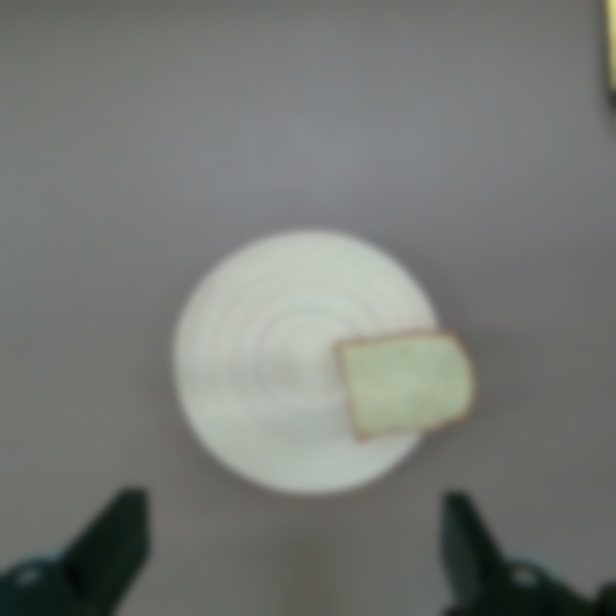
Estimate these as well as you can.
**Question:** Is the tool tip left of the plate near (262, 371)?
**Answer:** nope

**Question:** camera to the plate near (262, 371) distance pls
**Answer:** Looks like 23.1 inches.

